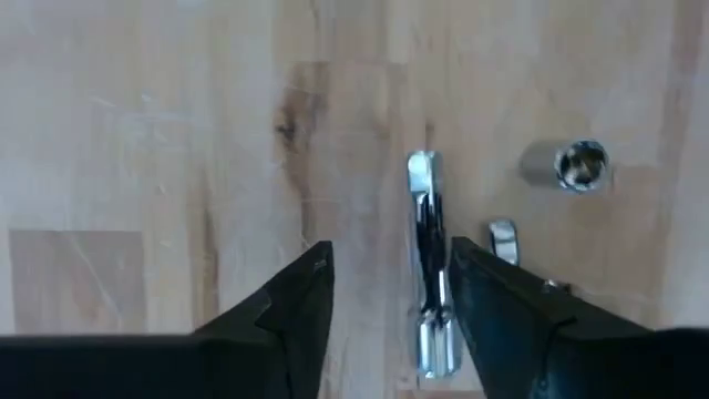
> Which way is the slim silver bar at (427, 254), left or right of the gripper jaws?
right
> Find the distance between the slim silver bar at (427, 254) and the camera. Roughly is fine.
122 mm
